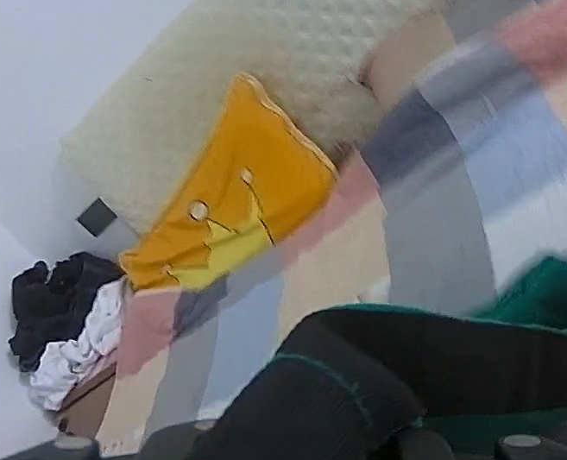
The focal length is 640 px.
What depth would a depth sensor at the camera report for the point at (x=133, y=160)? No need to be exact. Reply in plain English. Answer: Its depth is about 1.6 metres.
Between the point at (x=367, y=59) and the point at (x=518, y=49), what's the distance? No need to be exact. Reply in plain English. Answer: I'd say 0.4 metres.
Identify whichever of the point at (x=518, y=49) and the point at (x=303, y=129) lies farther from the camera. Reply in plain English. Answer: The point at (x=303, y=129) is deeper.
